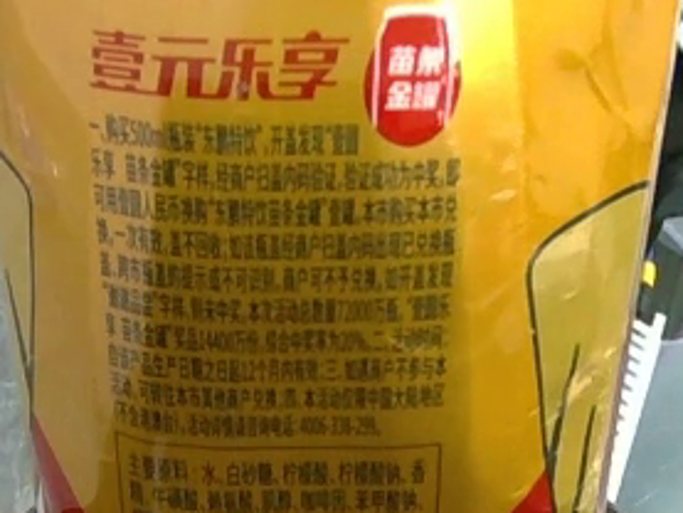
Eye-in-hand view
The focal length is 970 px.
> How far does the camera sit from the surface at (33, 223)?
3.2 in
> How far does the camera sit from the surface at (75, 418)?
3.4 in
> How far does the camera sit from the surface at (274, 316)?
3.1 in
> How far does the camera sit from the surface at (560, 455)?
3.6 in
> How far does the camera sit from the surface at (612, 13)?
3.0 in
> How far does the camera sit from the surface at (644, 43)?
3.2 in
